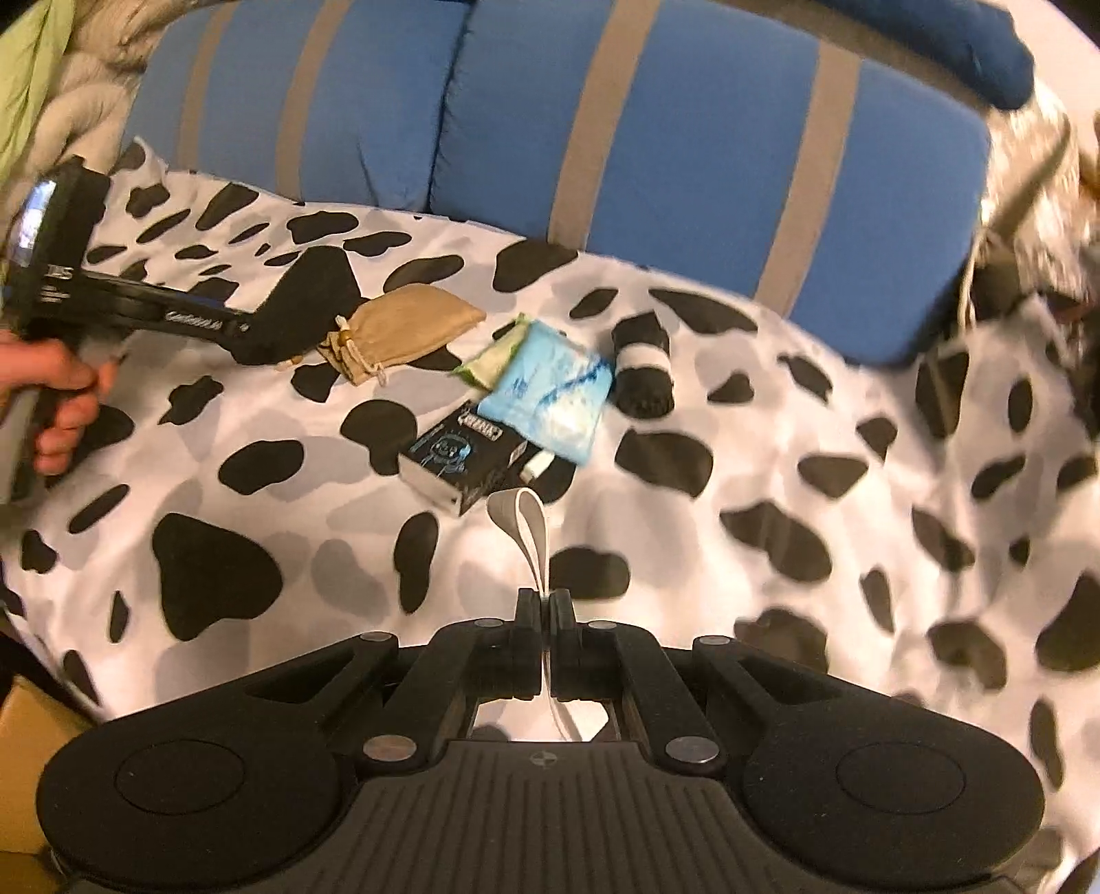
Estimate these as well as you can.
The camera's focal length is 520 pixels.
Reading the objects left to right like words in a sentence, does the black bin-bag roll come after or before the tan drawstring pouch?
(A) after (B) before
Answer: (A) after
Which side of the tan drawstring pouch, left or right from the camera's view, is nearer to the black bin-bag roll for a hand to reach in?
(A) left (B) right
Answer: (B) right
